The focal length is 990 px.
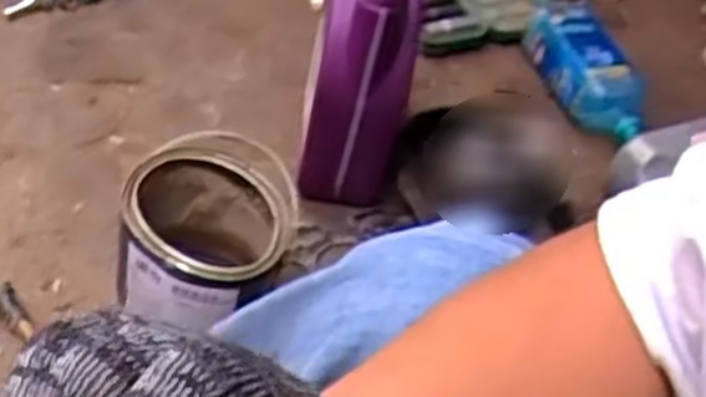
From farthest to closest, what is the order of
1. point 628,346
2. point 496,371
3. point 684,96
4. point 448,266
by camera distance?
1. point 684,96
2. point 448,266
3. point 628,346
4. point 496,371

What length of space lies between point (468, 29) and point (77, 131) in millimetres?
538

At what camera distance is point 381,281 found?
18.05 inches

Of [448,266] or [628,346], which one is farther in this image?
[448,266]

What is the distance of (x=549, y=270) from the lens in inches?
15.38

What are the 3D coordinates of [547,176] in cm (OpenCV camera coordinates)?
(21.2, -2.8, 117.0)

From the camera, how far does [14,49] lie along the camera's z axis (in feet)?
3.730

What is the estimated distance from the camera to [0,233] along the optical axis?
0.972 metres

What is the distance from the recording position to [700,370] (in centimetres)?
36.1

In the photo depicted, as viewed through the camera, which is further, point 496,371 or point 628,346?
point 628,346

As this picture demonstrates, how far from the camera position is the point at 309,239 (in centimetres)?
107.1

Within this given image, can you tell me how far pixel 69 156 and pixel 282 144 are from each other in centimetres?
24.2

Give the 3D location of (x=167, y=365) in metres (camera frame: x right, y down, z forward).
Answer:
(-0.031, 0.028, 0.165)

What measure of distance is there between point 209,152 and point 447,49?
18.39 inches

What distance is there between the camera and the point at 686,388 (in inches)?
14.88

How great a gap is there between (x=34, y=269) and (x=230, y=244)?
200 millimetres

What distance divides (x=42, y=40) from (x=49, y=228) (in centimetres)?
27.9

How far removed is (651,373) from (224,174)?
61.5 cm

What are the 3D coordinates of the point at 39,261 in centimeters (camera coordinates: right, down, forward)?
(-31.6, 6.6, 96.7)

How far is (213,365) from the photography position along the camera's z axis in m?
0.164

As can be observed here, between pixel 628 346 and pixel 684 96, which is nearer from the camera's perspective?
pixel 628 346

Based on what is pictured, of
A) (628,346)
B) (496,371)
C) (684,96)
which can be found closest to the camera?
(496,371)

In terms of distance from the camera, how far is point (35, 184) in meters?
1.021
